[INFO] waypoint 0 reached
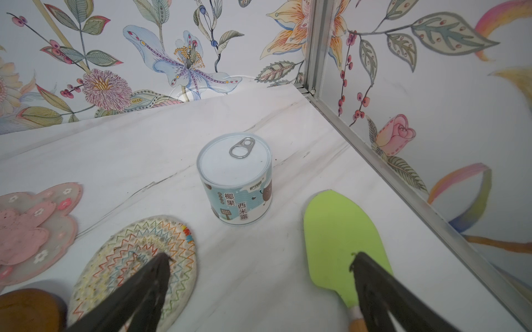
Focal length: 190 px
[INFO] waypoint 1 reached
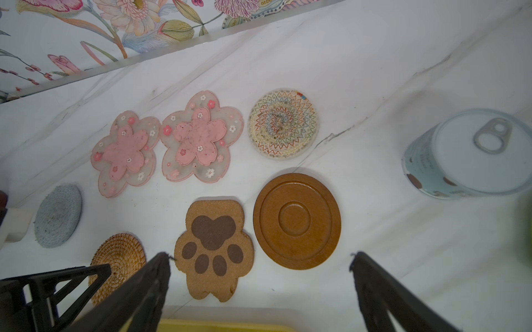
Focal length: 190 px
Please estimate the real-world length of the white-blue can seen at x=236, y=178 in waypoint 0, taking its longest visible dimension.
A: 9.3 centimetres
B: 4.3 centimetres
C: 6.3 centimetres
A
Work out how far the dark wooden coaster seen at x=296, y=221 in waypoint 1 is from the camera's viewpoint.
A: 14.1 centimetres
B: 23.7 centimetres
B
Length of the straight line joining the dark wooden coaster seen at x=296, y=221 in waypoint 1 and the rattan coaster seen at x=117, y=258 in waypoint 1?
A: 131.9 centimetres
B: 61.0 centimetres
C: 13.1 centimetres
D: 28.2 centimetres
D
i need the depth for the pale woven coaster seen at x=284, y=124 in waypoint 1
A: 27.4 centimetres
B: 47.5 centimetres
A
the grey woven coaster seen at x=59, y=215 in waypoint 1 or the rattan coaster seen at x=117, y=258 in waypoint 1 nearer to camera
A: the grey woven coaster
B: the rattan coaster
B
